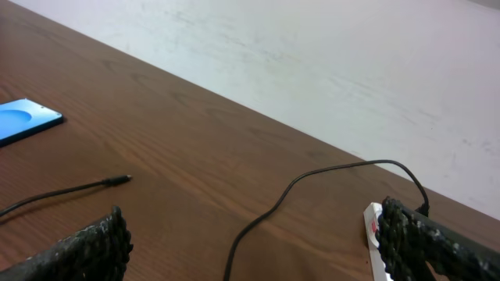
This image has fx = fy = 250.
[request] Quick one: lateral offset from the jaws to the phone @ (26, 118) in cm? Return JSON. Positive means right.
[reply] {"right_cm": -30.3}
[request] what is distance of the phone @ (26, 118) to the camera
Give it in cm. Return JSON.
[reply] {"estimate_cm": 34.3}
